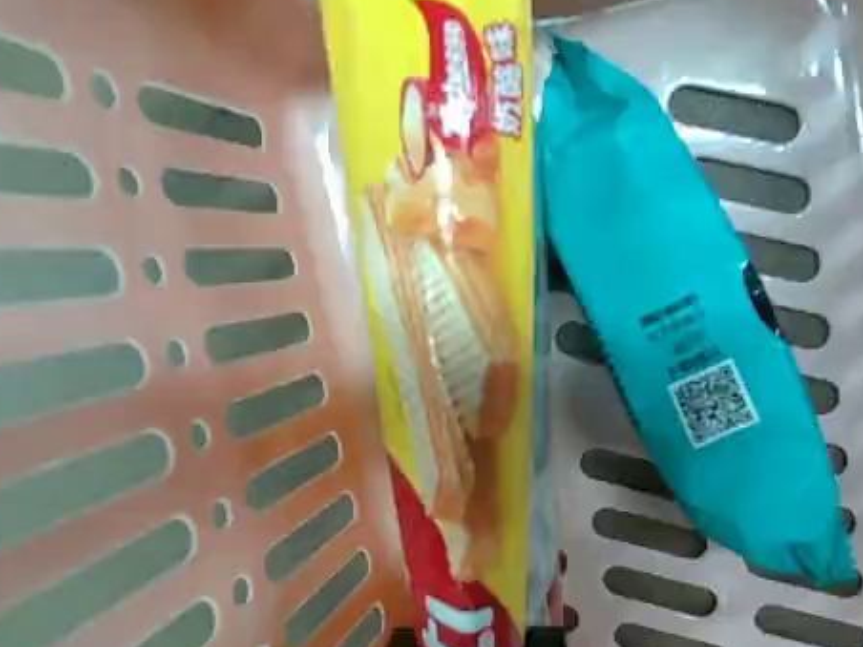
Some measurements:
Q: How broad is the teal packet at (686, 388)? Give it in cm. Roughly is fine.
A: 4 cm, roughly.
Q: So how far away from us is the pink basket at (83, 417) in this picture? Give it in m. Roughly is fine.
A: Maybe 0.12 m.
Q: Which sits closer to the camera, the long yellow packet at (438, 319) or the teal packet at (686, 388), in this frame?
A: It's the long yellow packet.
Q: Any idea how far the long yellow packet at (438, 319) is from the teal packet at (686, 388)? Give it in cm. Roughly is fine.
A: About 7 cm apart.
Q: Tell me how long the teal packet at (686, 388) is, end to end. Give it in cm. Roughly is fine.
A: It comes to about 12 cm.
